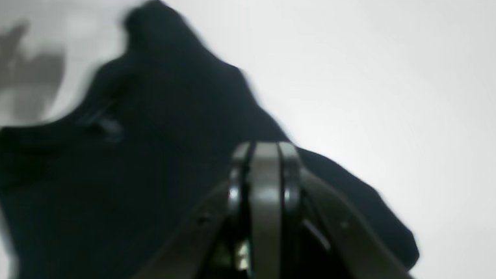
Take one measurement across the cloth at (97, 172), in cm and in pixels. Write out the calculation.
Real span ~ 20.6 cm
Edge pixels: (13, 246), (225, 63)
Span in pixels = sqrt((225 - 13)**2 + (246 - 63)**2) = 280 px
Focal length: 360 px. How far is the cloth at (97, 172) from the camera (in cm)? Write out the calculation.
Distance = focal length * real span / span in pixels = 360 * 20.6 / 280 = 26.5 cm
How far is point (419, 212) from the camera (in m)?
0.226
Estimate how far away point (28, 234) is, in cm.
26.1
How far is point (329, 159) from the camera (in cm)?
23.8
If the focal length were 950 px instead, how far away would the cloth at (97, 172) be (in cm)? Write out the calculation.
Distance = focal length * real span / span in pixels = 950 * 20.6 / 280 = 69.9 cm
